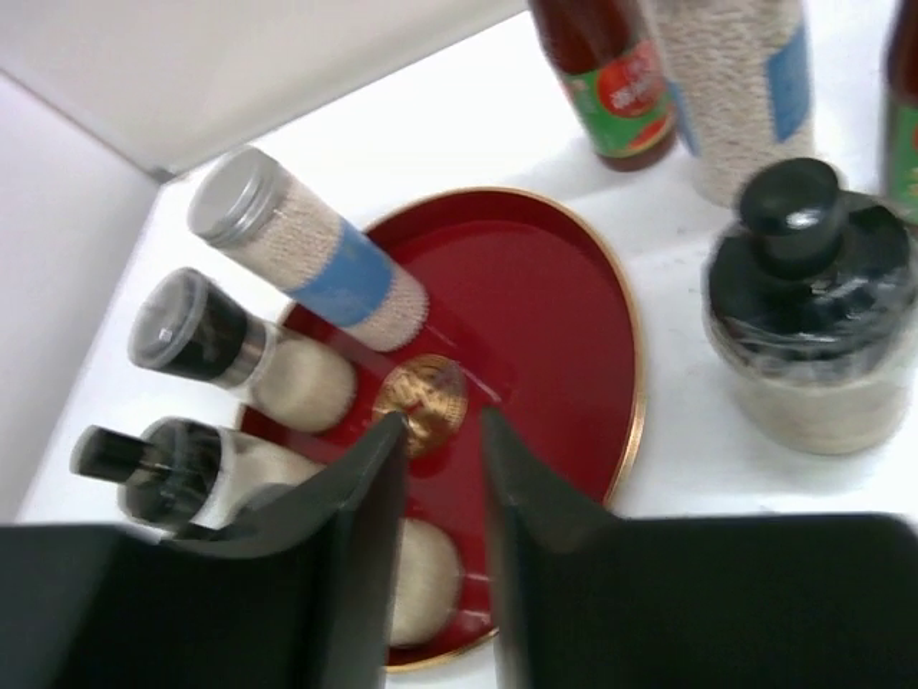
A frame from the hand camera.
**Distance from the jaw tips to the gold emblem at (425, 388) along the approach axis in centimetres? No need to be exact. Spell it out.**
Fourteen centimetres.

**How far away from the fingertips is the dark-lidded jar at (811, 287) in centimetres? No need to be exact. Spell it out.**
Eleven centimetres.

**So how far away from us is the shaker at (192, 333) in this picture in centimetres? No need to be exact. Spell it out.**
Thirty centimetres.

